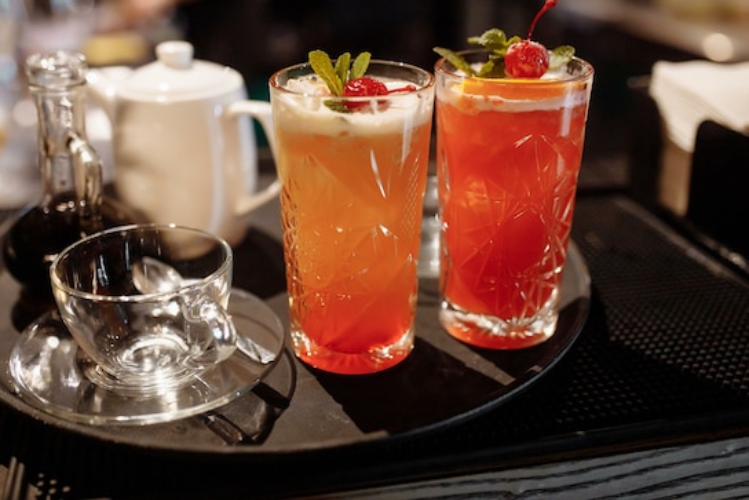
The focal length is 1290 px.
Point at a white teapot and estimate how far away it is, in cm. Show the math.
Position in the image: (185, 141)
Endpoints: (138, 69), (245, 233)
Span in the image = √((245 - 138)² + (233 - 69)²) = 196 px
Real span ≈ 11.4 cm
Distance from the camera = focal length · real span / span in the image = 1290 · 11.4 / 196 = 75.0 cm
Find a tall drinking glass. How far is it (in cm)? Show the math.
Position in the image: (353, 212)
Endpoints: (350, 372), (372, 61)
Span in the image = √((372 - 350)² + (372 - 61)²) = 312 px
Real span ≈ 15.6 cm
Distance from the camera = focal length · real span / span in the image = 1290 · 15.6 / 312 = 64.5 cm
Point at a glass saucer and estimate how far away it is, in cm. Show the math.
Position in the image: (94, 402)
Endpoints: (14, 386), (278, 356)
Span in the image = √((278 - 14)² + (386 - 356)²) = 266 px
Real span ≈ 13.0 cm
Distance from the camera = focal length · real span / span in the image = 1290 · 13.0 / 266 = 63.0 cm
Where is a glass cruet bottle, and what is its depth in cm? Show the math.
Position in the image: (59, 175)
Endpoints: (48, 296), (68, 51)
Span in the image = √((68 - 48)² + (296 - 51)²) = 246 px
Real span ≈ 13.8 cm
Distance from the camera = focal length · real span / span in the image = 1290 · 13.8 / 246 = 72.4 cm
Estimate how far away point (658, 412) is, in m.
0.616
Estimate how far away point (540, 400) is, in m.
0.627
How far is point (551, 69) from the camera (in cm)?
65.7
